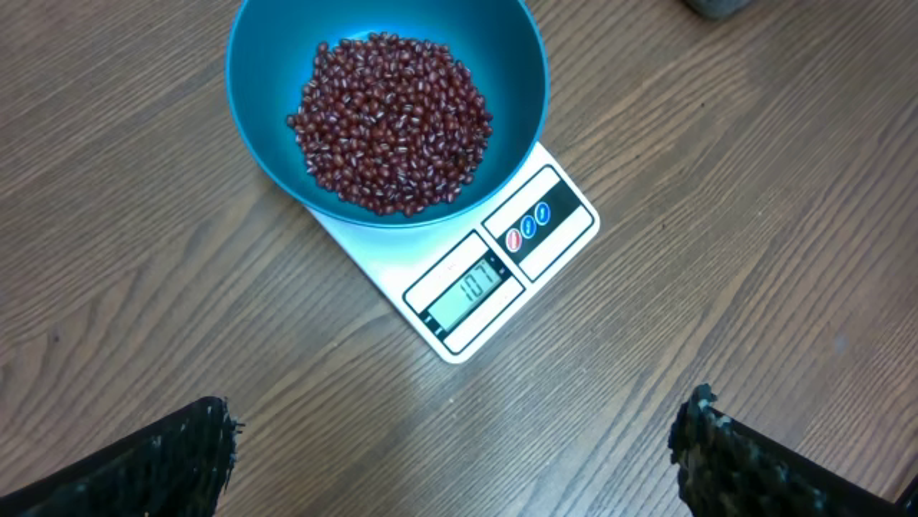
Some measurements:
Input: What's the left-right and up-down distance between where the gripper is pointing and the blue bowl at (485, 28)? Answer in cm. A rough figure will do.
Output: Right by 1 centimetre and up by 7 centimetres.
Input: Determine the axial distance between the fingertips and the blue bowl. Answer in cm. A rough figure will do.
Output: About 25 centimetres.
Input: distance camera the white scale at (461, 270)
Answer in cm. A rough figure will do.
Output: About 31 centimetres.
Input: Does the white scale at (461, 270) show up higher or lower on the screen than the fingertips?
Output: The white scale at (461, 270) is higher in the image.
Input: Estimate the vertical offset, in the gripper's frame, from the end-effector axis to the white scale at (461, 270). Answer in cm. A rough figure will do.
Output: The gripper should go 7 centimetres down.
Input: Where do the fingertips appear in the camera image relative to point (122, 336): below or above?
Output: The fingertips appear below point (122, 336) in the camera image.
